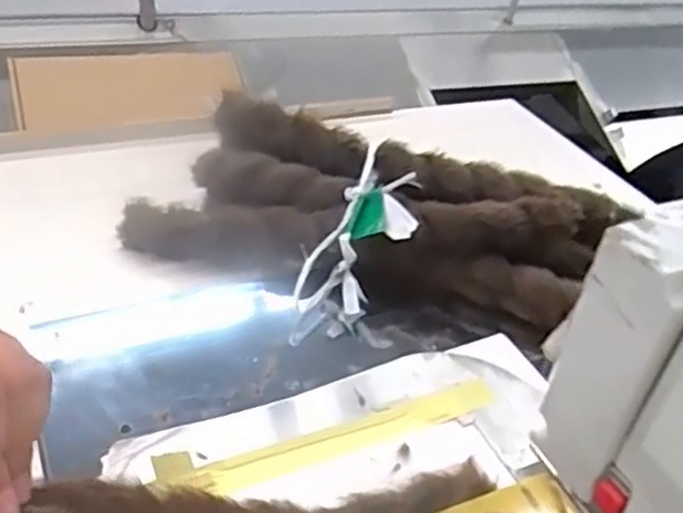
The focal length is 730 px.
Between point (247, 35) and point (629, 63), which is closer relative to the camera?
point (247, 35)

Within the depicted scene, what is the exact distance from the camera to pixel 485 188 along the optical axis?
68.0cm

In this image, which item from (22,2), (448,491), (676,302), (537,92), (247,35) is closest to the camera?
(676,302)

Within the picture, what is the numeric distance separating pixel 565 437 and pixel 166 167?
528 millimetres

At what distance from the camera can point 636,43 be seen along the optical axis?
4.981 ft

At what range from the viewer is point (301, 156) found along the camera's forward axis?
70.2 cm

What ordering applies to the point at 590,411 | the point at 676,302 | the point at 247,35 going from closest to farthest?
the point at 676,302, the point at 590,411, the point at 247,35

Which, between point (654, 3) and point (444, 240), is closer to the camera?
point (444, 240)

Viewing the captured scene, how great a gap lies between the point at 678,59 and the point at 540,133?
2.387 ft

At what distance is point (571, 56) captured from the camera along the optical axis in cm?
144.4

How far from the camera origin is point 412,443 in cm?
49.8

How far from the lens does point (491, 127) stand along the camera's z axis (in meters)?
1.006

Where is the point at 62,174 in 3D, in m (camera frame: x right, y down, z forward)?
(-0.293, -0.086, 0.761)

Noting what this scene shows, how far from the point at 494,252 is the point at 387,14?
2.814 feet

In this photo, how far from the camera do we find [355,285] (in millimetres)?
607

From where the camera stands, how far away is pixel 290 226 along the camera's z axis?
63.8cm

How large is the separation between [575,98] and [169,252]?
1.044 m

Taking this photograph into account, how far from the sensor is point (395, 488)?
1.538 ft

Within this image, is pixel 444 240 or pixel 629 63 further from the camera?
pixel 629 63

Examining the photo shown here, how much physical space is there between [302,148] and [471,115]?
1.266ft

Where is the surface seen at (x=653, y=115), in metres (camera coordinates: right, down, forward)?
(0.613, -0.277, 1.425)

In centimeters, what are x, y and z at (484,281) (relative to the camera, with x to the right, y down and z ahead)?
(12.4, 2.1, 62.7)

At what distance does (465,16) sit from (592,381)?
125.2 cm
